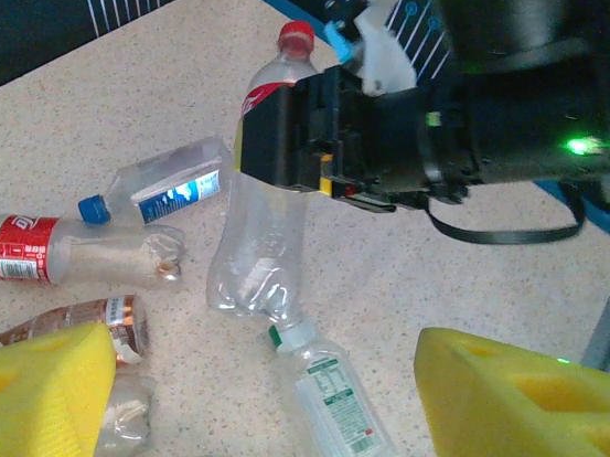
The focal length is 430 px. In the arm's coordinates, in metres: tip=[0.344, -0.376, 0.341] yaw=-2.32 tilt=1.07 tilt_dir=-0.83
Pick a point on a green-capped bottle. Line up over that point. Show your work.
Green-capped bottle: pixel (329, 402)
Spot straight below the gripper: (210, 445)
Gap right in the image ≈ 0.088 m
Gap up in the image ≈ 0.027 m
Image right, in the arm's axes = (cos(yaw), sin(yaw)) = (cos(-2.32), sin(-2.32)) = (-0.681, -0.732)
Image up, in the arm's axes = (-sin(yaw), cos(yaw)) = (0.732, -0.681)
Move = gap right × image right + gap up × image up = 0.088 × (-0.681, -0.732) + 0.027 × (0.732, -0.681) = (-0.040, -0.083) m
New position = tip + move = (0.344, -0.376) + (-0.040, -0.083) = (0.304, -0.459) m
Distance to move = √((-0.040)² + (-0.083)²) = 0.092 m
Already lined up (within 0.02 m)? 0.092 ≥ 0.02, so no
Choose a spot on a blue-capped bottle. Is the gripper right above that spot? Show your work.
Blue-capped bottle: pixel (163, 187)
Spot straight below the gripper: (210, 445)
Gap right in the image ≈ -0.064 m
Gap up in the image ≈ 0.219 m
Image right, in the arm's axes = (cos(yaw), sin(yaw)) = (cos(-2.32), sin(-2.32)) = (-0.681, -0.732)
Image up, in the arm's axes = (-sin(yaw), cos(yaw)) = (0.732, -0.681)
Move = gap right × image right + gap up × image up = -0.064 × (-0.681, -0.732) + 0.219 × (0.732, -0.681) = (0.204, -0.102) m
New position = tip + move = (0.344, -0.376) + (0.204, -0.102) = (0.548, -0.478) m
Distance to move = √(0.204² + (-0.102)²) = 0.228 m
Lined up (within 0.02 m)? 0.228 ≥ 0.02, so no
